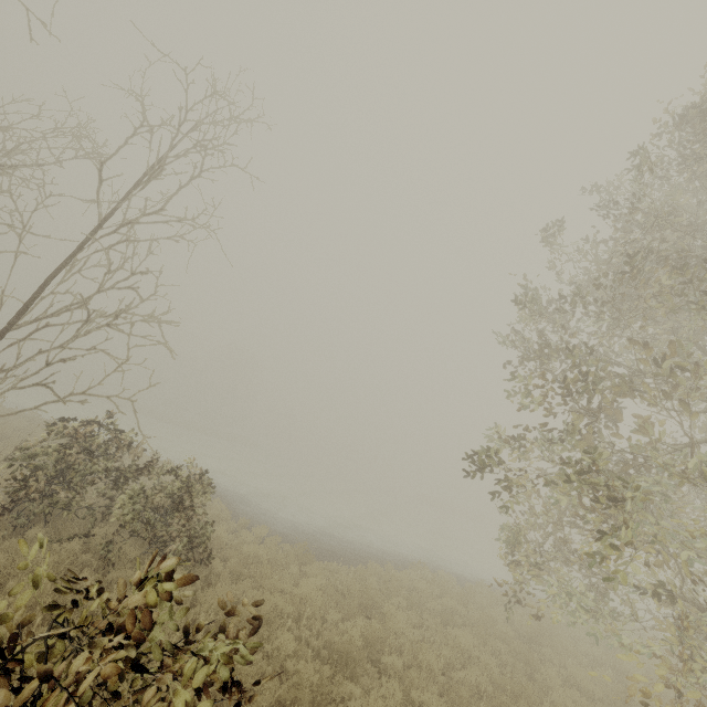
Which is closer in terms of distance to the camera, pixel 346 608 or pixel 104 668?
pixel 104 668

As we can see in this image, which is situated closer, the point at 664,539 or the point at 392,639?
the point at 664,539

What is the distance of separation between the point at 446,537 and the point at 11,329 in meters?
32.2

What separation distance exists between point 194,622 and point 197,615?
0.66 ft

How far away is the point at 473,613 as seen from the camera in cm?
1125

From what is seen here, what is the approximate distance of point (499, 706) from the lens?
6926mm

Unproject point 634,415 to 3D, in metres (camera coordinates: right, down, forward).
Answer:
(5.55, 1.23, 6.98)

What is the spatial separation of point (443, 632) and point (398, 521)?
22053 millimetres

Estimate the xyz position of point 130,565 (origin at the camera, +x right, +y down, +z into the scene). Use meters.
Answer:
(-4.55, 4.32, 7.23)

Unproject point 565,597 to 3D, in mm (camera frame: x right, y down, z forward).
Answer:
(4423, 5093, 7391)

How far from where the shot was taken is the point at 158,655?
6.67ft

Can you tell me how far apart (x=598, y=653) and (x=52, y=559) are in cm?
1417

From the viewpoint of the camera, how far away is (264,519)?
51.6 ft

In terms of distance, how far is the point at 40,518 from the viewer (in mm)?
7992

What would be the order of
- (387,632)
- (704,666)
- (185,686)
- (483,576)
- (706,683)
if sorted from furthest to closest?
1. (483,576)
2. (387,632)
3. (704,666)
4. (706,683)
5. (185,686)

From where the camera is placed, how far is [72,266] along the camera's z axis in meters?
6.75

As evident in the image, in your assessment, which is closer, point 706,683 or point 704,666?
point 706,683

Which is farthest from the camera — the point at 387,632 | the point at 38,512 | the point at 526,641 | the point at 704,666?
the point at 526,641

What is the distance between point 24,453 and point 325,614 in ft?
23.7

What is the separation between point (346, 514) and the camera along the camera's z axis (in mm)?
25109

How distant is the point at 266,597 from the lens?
692cm

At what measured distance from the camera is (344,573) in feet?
34.1
